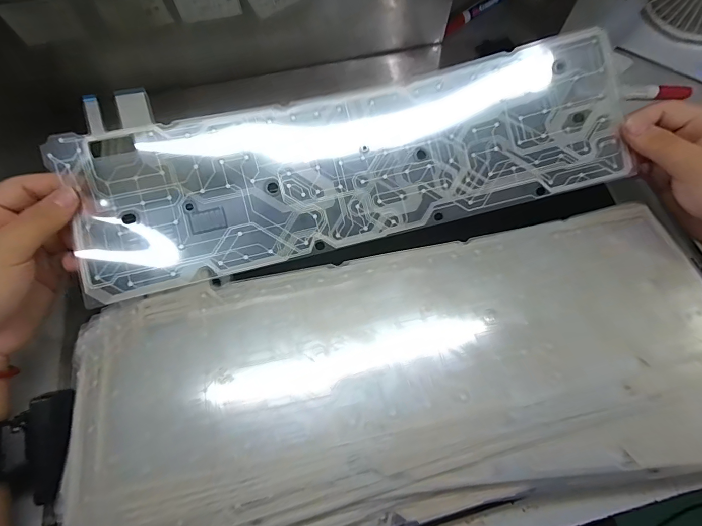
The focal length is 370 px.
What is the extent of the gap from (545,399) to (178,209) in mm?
292

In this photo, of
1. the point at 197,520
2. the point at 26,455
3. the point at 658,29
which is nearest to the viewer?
the point at 197,520

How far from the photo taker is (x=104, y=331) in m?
0.270

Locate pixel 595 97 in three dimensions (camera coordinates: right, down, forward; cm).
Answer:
(19.5, -13.2, 28.7)

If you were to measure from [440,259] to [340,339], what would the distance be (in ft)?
0.321

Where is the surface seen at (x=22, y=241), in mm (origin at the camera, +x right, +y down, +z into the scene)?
(-213, -15, 246)

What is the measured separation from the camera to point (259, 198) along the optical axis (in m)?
0.294

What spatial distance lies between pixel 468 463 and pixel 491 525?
8.3 centimetres

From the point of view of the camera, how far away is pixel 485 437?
0.238m

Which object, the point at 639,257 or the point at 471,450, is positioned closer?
the point at 471,450

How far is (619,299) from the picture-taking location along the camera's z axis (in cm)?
27.1

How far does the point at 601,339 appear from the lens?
0.847 ft

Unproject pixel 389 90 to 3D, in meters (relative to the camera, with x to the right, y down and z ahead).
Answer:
(0.032, -0.145, 0.306)

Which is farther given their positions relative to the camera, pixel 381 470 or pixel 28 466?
pixel 28 466

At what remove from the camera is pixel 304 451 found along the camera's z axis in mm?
237

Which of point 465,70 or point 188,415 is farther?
point 465,70

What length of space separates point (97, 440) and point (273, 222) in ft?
0.596

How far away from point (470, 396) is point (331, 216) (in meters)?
0.167

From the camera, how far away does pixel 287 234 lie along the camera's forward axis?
11.68 inches

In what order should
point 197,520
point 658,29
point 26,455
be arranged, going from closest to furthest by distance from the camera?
point 197,520 < point 26,455 < point 658,29

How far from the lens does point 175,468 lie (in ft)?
0.767

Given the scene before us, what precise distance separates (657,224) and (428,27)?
34.4 cm

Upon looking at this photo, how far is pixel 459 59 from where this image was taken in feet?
1.563
